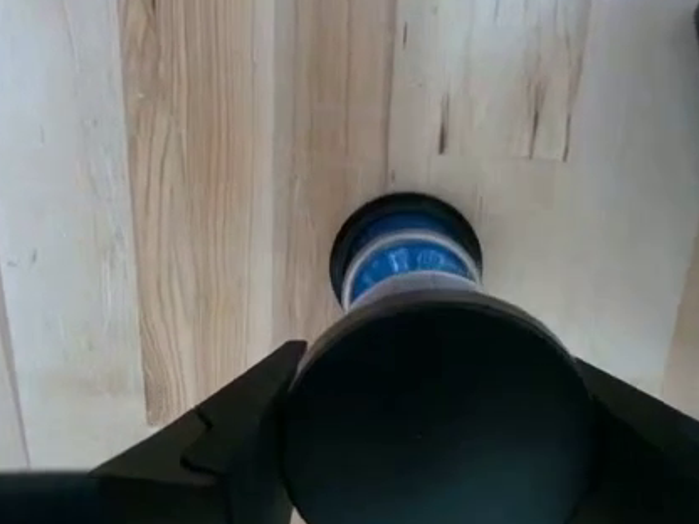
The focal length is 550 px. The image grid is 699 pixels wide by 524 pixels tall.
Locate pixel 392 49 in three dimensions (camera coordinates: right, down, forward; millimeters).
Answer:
(12, -60, 155)

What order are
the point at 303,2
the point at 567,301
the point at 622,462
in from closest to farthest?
1. the point at 622,462
2. the point at 303,2
3. the point at 567,301

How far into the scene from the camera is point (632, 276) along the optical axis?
0.556 ft

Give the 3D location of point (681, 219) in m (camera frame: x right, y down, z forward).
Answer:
(0.102, -0.013, 0.164)

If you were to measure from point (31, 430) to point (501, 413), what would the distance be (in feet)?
0.599

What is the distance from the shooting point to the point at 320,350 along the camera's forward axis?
2.96 inches

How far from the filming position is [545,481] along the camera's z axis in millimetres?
76

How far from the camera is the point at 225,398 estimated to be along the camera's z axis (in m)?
0.079

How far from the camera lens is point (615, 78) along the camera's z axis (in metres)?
0.154

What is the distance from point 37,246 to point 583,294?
174 millimetres

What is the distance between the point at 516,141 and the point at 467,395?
107mm

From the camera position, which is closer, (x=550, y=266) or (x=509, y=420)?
(x=509, y=420)

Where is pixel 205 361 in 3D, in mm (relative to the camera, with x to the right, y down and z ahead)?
(-48, 33, 183)

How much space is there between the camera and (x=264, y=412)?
0.075 meters

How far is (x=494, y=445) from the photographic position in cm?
7.5

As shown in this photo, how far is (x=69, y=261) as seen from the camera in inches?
6.92

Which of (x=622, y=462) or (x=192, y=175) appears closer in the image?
(x=622, y=462)

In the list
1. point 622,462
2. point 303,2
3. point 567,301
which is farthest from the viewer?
point 567,301

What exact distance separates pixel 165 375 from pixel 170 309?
0.94 inches

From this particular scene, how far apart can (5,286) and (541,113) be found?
17.6 centimetres

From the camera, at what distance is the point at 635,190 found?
0.533 ft

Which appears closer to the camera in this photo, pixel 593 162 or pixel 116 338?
pixel 593 162

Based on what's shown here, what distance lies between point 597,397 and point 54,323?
0.169 meters
